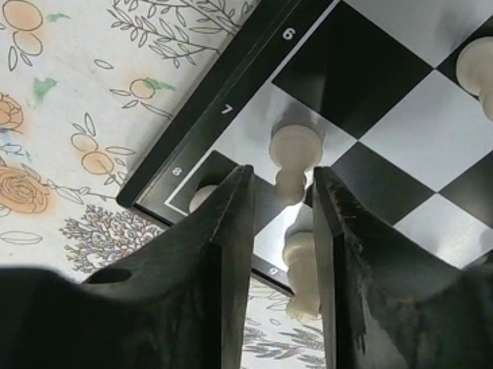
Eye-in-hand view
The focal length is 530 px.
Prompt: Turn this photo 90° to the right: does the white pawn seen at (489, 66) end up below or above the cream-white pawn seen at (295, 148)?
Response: below

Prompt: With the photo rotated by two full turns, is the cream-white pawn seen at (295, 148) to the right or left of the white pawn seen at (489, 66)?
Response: left

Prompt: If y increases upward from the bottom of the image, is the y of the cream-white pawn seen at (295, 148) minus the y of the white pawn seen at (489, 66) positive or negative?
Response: negative

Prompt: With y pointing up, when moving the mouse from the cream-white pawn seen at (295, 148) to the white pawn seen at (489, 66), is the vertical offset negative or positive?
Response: positive

